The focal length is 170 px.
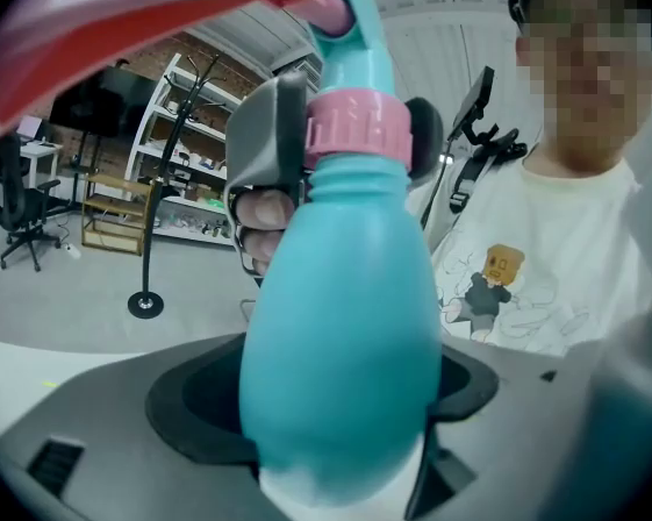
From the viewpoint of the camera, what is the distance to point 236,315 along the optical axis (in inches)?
62.43

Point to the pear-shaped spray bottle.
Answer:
[342, 344]

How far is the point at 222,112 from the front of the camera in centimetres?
173.2

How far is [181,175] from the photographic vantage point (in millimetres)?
1738

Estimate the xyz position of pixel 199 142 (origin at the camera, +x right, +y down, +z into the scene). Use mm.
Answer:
(-1728, -1566, 1775)

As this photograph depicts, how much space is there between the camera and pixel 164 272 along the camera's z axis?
1438mm

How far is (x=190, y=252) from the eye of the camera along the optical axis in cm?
190.0

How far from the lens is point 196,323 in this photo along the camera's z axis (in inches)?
49.67

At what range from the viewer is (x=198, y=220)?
210.1 centimetres

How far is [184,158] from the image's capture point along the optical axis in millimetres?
1455
